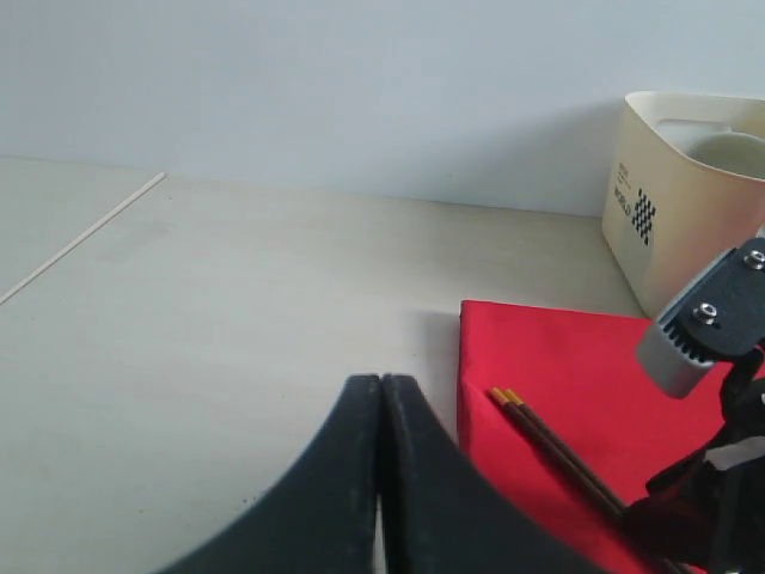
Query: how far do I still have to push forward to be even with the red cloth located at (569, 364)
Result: 275 millimetres
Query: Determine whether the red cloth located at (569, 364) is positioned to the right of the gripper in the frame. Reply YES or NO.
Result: YES
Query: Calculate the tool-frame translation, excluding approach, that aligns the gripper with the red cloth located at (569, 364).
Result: 136 millimetres right, 149 millimetres down
